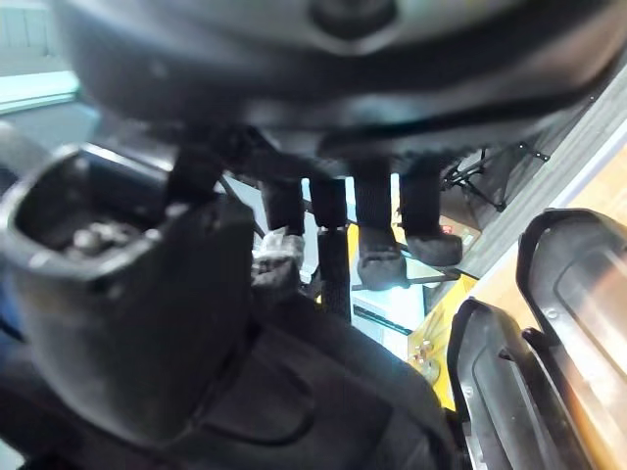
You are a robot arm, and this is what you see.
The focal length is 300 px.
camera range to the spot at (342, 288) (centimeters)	13.1
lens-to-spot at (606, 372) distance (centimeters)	21.3
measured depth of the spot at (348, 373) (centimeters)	8.3
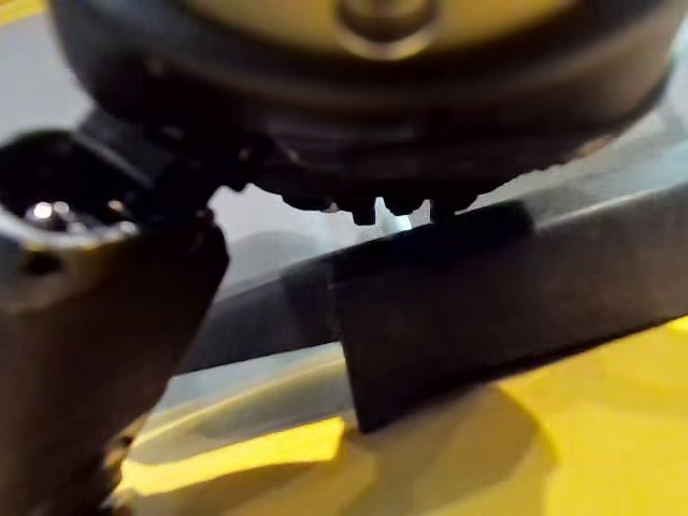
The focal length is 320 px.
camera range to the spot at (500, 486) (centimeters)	7.3
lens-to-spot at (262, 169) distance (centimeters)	6.6
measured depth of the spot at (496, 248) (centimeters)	9.0
